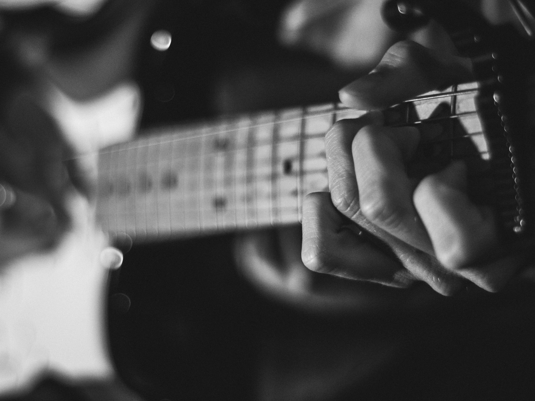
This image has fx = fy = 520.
Figure out whether the electric guitar neck near [253, 164] or the spot at [395, 106] is nearer the camera.
I'd say the spot at [395, 106].
Estimate the depth separation of the spot at [260, 101] relative to the spot at [266, 208]. A rough figure will do.
By about 213 mm.
is the spot at [253, 320] further away than 1000 mm from cam
No
Let me check the distance from the electric guitar neck near [253, 164] to the spot at [253, 320]. A rough figure will do.
roughly 301 mm
